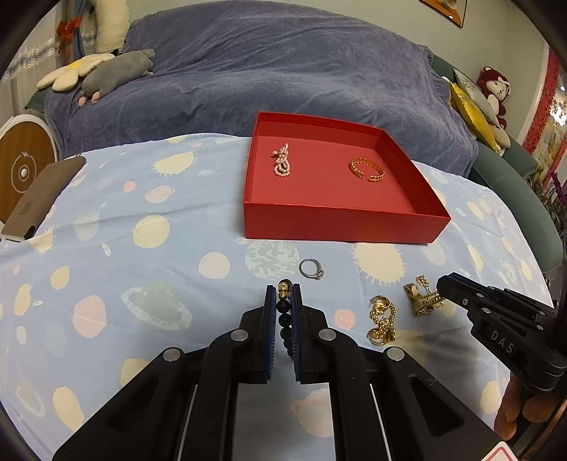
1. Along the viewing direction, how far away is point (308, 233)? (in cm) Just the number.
22
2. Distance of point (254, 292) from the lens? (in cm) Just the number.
18
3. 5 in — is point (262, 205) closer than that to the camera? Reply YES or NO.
NO
